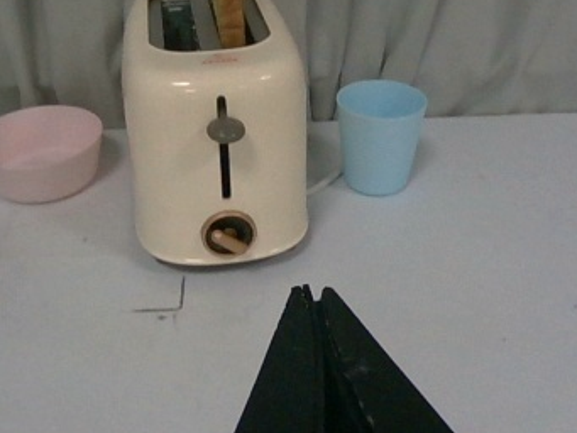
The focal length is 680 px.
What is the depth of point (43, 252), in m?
0.536
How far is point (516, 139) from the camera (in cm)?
67.4
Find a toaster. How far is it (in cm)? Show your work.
Location: (214, 114)
Edge pixels: (128, 131), (305, 116)
Span in the image = √((305 − 128)² + (131 − 116)²) = 178 px
Real span ≈ 12.5 cm
Distance from the camera = focal length × real span / span in the image = 680 × 12.5 / 178 = 47.8 cm
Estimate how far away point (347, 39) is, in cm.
65.2
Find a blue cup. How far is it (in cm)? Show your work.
Location: (368, 141)
Edge pixels: (382, 80), (382, 195)
Span in the image = 195 − 80 = 115 px
Real span ≈ 10.5 cm
Distance from the camera = focal length × real span / span in the image = 680 × 10.5 / 115 = 62.1 cm
